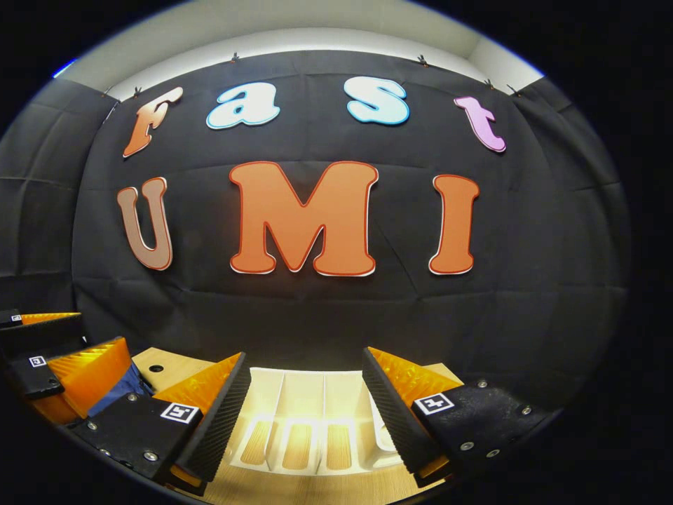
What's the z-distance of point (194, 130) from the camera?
46 cm
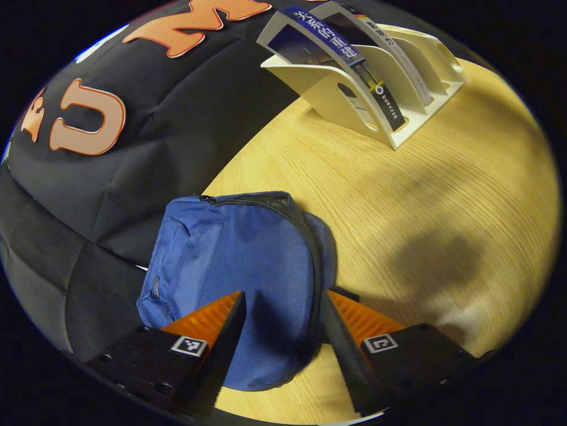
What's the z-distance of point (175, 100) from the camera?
38 cm
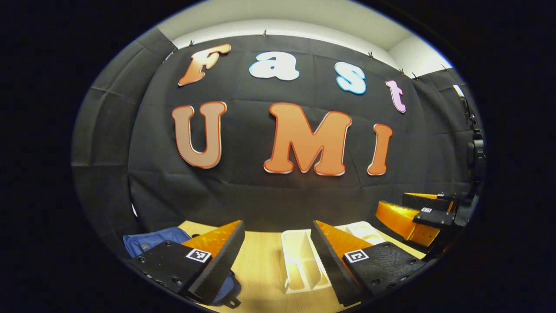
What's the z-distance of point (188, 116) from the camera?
51 cm
